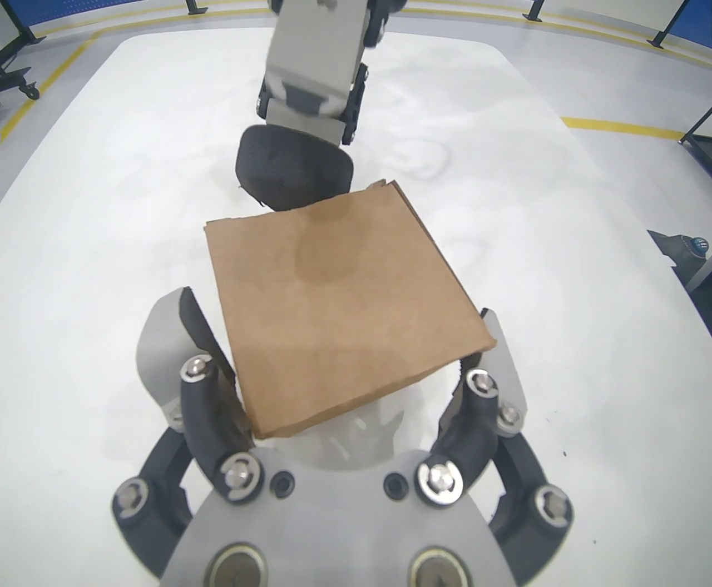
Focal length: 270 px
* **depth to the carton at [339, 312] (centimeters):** 8.2
